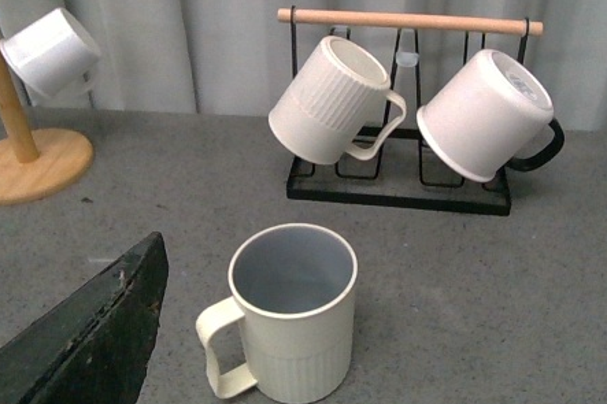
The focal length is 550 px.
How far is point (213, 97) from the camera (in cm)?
72.0
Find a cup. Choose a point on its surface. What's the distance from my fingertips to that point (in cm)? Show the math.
Where the fingertips would meet: pixel (378, 246), depth ≈ 10.0 cm
Cup: pixel (293, 317), depth ≈ 31.9 cm
Forward = object depth - fingertip depth = 31.9 - 10.0 = 21.9 cm
Right of the fingertips ≈ -3.2 cm
Down from the fingertips ≈ 9.0 cm
Total distance = √(forward² + right² + down²) = √(21.9² + (-3.2)² + 9.0²) = 23.9 cm
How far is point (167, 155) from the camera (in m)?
0.630
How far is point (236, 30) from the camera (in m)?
0.659
